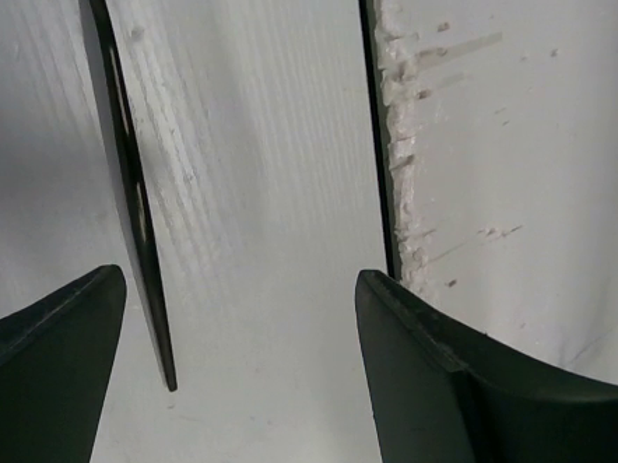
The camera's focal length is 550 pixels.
### please estimate depth for point [108, 217]
(in metres)
about 0.19 m

### camera distance: the fork @ [118, 100] less than the chipped white panel @ [490, 126]?
yes

### How far is the chipped white panel @ [490, 126] to the fork @ [118, 100], in metres?
about 0.19 m

### Which is nearer to the camera, would you say: point [587, 322] or point [438, 432]?
point [438, 432]

### distance from camera to point [148, 378], in metres?
about 0.22 m

### From the camera's point of view, which is nearer: point [608, 223] or point [44, 216]?
point [44, 216]

### How far from the camera would you say point [613, 259] is, in metres?
about 0.41 m

### For the log: distance between point [587, 322] and point [108, 217], in metres?
about 0.36 m

